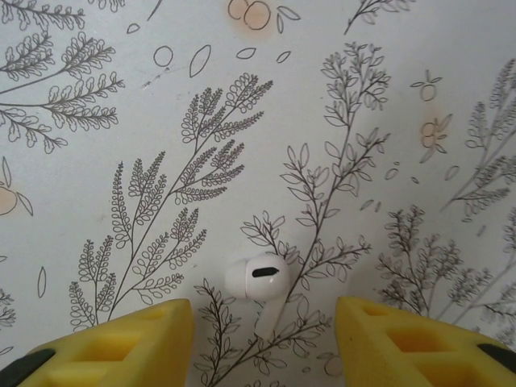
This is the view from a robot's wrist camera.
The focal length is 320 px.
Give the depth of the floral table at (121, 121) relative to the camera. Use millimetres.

About 100 mm

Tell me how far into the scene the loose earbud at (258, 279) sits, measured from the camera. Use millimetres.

About 109 mm

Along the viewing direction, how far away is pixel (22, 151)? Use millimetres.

About 98 mm

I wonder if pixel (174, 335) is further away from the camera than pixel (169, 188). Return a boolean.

False

